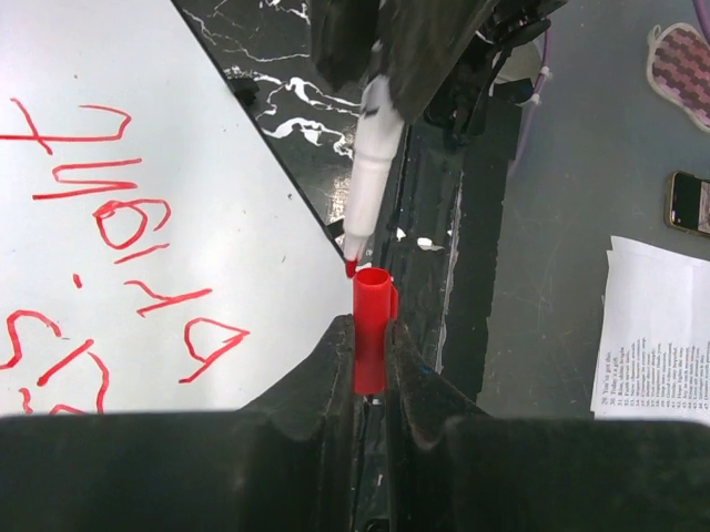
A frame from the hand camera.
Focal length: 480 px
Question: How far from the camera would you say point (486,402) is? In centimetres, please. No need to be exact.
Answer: 50

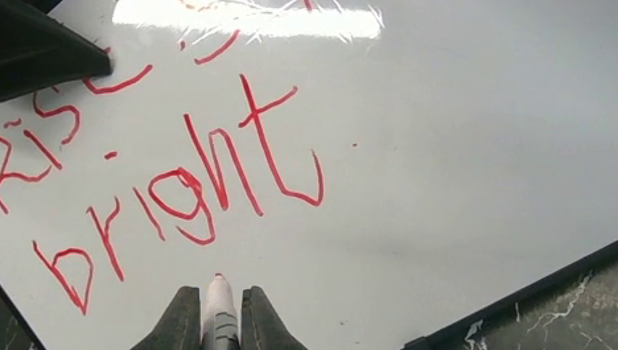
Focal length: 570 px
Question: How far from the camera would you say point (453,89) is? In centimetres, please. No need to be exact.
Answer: 33

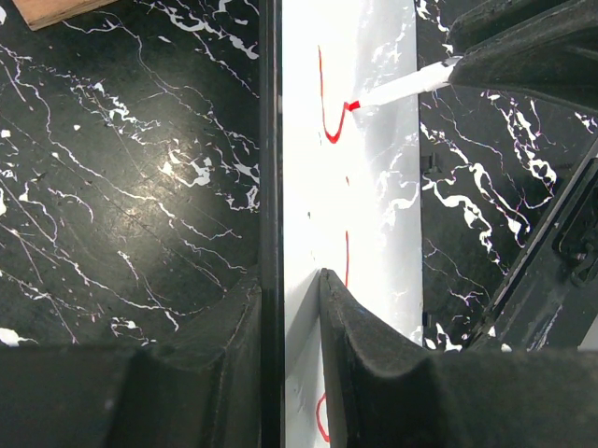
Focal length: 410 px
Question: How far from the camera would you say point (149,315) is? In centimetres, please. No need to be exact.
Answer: 33

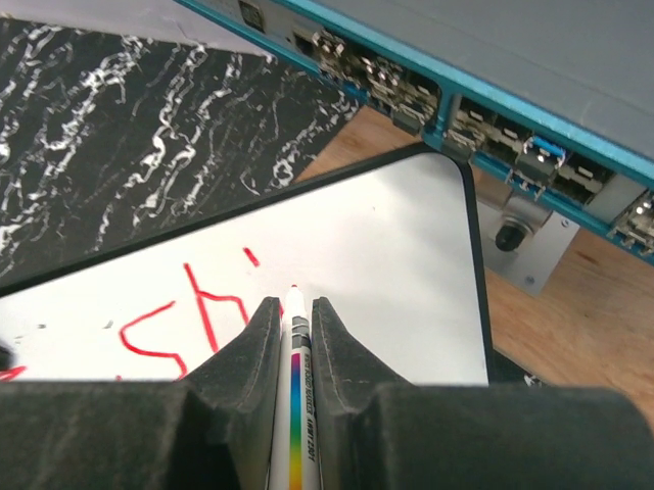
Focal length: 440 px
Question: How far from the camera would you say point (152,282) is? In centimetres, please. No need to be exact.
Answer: 22

